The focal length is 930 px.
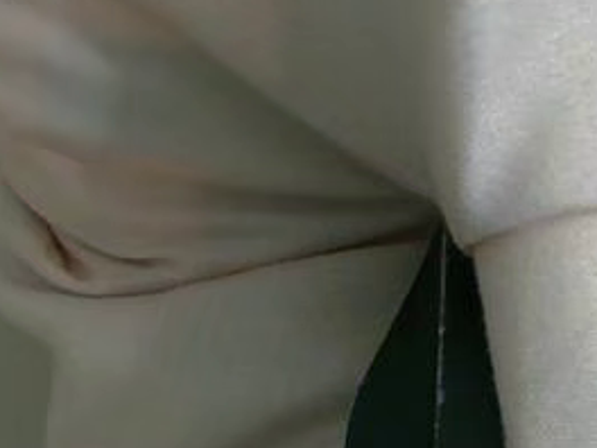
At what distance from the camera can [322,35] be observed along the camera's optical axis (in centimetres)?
8.5

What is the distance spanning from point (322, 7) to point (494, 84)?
23mm

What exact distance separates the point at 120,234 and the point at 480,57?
2.36 inches

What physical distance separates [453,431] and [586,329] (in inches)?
0.48

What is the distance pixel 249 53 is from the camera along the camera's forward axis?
0.09 metres

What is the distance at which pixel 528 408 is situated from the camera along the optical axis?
0.07 meters

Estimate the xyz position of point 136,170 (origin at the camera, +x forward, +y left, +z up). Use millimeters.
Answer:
(108, 18, 6)

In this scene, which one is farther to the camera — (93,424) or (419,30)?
(93,424)

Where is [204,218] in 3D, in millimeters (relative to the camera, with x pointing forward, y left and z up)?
(109, 10, 1)

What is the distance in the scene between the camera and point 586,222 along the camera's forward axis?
0.222 ft

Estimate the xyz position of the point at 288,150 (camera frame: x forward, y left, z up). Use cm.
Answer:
(10.0, 0.1, 0.8)

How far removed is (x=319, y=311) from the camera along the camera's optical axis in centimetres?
10.5

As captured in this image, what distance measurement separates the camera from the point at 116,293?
0.387 feet

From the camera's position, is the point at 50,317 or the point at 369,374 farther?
the point at 50,317

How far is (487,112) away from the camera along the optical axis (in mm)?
67

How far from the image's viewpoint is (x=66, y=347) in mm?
121

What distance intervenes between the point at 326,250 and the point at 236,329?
0.045 feet

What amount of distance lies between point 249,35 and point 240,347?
36 mm

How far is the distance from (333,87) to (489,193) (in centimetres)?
2.6

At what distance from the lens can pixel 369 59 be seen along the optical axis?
8.1 cm

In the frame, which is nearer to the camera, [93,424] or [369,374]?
[369,374]
